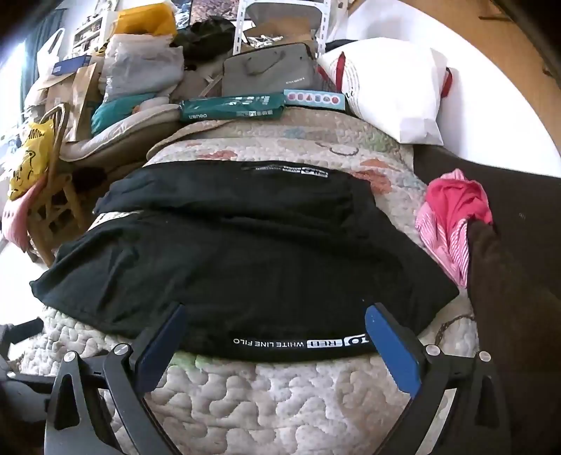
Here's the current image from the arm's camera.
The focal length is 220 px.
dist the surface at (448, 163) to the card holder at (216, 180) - No card holder in this image
